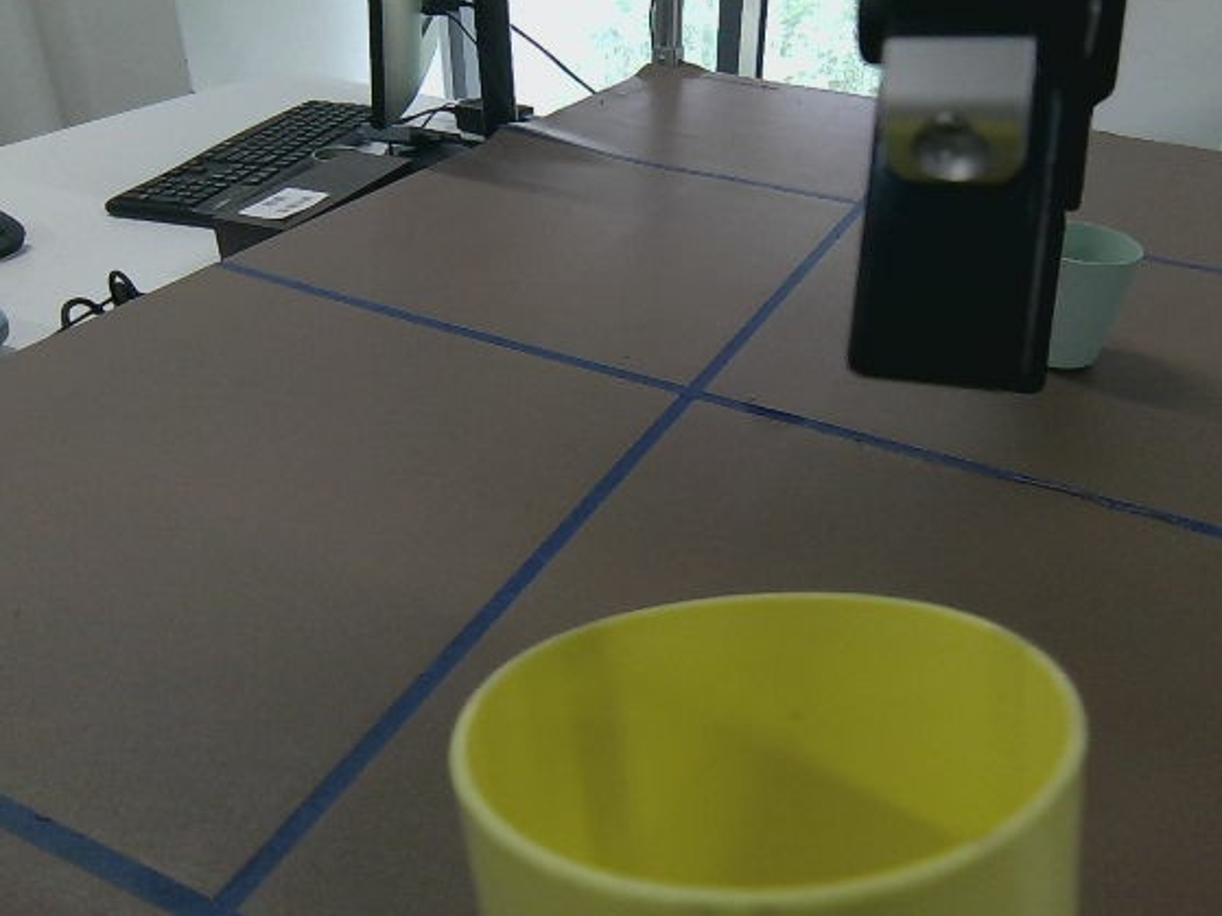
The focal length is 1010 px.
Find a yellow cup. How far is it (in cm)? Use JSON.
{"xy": [766, 770], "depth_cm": 15.8}
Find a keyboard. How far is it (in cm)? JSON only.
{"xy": [265, 154], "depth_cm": 119.9}
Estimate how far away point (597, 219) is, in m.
0.890
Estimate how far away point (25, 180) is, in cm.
114.2
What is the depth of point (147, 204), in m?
1.057
